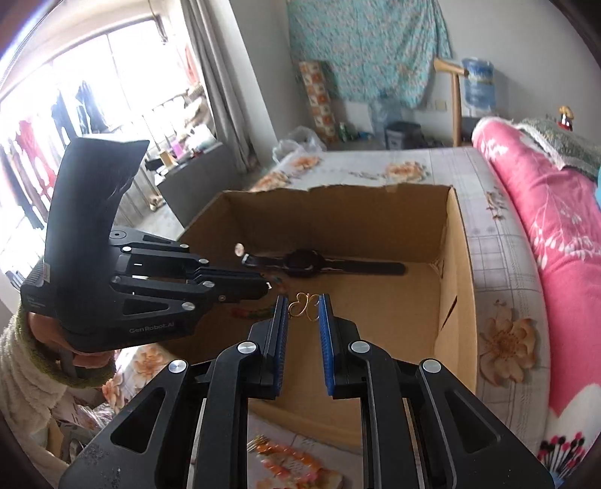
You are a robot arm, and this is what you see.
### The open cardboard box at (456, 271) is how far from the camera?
15.6 cm

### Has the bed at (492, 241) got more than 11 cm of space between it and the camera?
Yes

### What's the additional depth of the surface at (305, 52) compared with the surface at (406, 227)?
121.9 cm

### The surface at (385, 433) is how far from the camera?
4.1 cm

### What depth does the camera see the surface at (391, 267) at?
27.8 cm

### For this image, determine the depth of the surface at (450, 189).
19.0 cm

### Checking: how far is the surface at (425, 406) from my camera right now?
5.1 cm

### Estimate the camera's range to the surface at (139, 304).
10.1 cm

